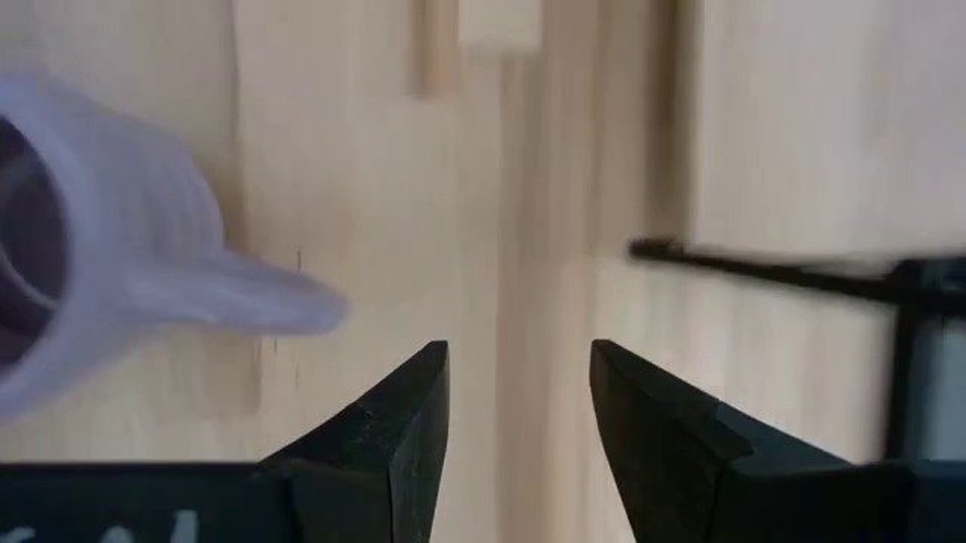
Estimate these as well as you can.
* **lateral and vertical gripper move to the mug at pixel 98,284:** Left: 96 millimetres, up: 15 millimetres
